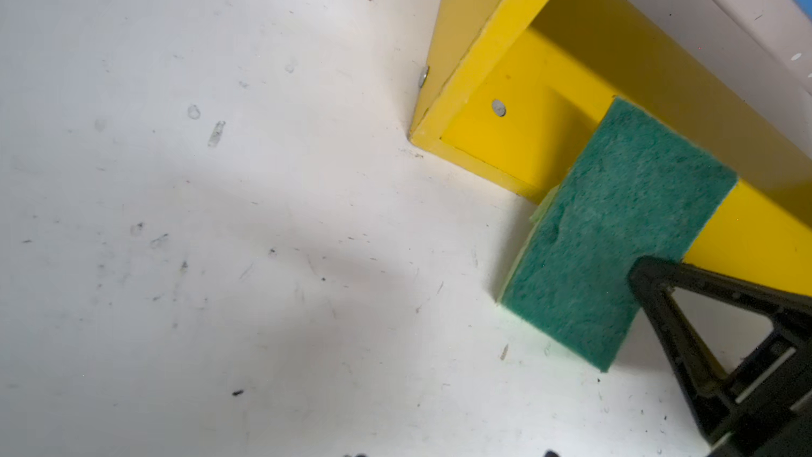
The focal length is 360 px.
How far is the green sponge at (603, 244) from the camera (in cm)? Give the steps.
Real size ~ 11.3 cm
Opposite edges: (544, 331), (678, 135)
Size in the image = sqrt((678 - 544)**2 + (331 - 135)**2) = 237 px
Depth = focal length * real size / size in the image = 360 * 11.3 / 237 = 17.2 cm
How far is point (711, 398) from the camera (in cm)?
15.4
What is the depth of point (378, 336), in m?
0.159
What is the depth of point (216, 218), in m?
0.140
